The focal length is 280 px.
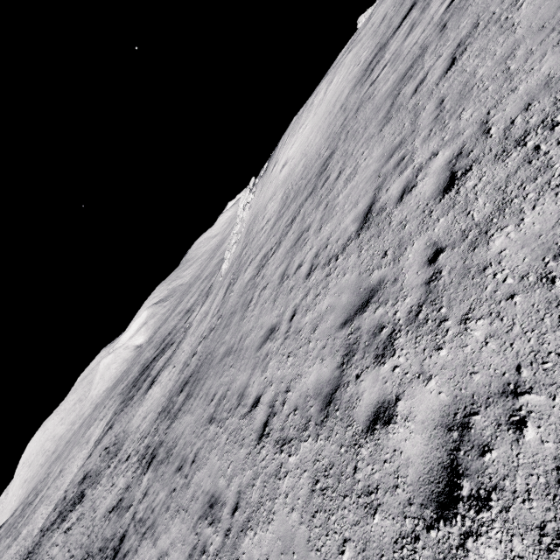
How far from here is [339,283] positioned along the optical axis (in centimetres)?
608

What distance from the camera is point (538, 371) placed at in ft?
7.73

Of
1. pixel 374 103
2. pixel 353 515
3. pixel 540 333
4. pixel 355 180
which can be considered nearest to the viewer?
pixel 540 333

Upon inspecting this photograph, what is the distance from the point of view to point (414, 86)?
7781 millimetres

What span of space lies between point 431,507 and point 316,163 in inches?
535

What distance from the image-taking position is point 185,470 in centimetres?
907

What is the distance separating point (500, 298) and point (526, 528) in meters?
1.90

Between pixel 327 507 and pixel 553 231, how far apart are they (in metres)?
4.06

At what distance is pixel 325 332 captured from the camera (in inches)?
221

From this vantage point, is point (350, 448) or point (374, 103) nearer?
point (350, 448)

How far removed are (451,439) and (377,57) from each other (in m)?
16.2

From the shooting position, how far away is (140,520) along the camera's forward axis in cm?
1098

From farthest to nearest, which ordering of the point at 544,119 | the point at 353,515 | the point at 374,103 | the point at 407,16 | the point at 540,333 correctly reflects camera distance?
the point at 407,16, the point at 374,103, the point at 544,119, the point at 353,515, the point at 540,333

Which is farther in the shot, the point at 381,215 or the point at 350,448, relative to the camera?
the point at 381,215

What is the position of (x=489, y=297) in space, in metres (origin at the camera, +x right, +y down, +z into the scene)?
(2.27, 0.19, 3.03)

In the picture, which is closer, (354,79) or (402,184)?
(402,184)

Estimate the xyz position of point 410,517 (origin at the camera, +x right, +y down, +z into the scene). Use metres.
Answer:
(1.25, 2.27, 2.68)

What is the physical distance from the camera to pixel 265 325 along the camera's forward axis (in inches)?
355

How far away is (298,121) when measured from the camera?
21078 mm

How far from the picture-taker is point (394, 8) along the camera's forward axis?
592 inches

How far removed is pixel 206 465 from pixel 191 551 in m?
1.77

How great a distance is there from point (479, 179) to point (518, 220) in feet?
3.62

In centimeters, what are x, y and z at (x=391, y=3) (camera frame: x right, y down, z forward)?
(642, -1595, 1612)
